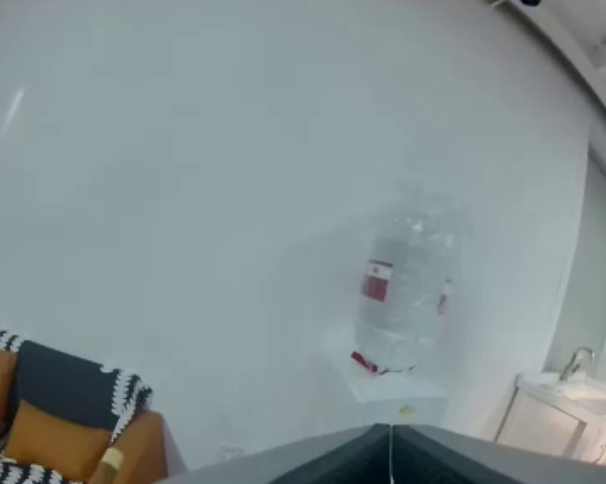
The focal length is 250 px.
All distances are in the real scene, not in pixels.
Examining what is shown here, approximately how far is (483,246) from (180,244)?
108.3cm

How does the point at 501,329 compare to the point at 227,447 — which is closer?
the point at 227,447

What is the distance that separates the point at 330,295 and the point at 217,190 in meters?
0.466

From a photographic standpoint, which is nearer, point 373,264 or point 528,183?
point 373,264

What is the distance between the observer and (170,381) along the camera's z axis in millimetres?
761

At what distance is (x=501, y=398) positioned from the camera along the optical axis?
868 millimetres

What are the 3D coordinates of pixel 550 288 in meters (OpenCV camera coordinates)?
(1.295, 0.186, 0.927)

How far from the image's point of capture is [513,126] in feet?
3.024

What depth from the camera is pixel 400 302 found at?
1.910 feet

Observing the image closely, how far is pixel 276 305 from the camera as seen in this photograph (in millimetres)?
796

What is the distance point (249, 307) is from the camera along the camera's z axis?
0.790m

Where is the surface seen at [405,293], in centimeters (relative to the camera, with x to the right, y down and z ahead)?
(24.6, 12.2, 58.2)

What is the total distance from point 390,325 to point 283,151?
1.979 feet

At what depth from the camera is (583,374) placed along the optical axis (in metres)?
0.961

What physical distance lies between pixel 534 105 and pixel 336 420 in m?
1.698

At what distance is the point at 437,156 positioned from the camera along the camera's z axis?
0.867m

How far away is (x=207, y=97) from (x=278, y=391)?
96.1cm

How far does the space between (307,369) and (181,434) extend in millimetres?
512

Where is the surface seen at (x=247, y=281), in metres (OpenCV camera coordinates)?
(-0.167, 0.115, 0.793)

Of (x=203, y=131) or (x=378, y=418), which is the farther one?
(x=203, y=131)

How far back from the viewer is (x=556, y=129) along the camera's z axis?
38.21 inches
